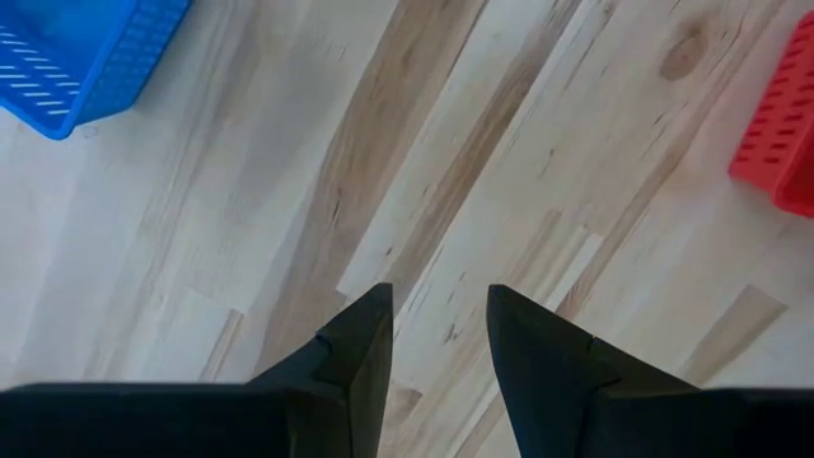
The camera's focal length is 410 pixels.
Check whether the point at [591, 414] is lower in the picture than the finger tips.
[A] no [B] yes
[B] yes
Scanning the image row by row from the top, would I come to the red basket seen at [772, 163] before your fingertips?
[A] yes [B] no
[A] yes
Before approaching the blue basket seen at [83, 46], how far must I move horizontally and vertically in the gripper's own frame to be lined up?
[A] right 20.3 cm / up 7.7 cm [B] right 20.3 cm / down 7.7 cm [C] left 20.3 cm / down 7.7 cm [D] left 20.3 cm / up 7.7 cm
[D] left 20.3 cm / up 7.7 cm
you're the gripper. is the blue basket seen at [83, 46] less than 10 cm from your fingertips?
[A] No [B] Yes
[A] No
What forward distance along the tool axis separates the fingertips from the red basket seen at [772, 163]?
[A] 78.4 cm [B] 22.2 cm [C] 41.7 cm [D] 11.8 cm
[D] 11.8 cm
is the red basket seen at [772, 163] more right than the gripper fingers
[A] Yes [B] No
[A] Yes
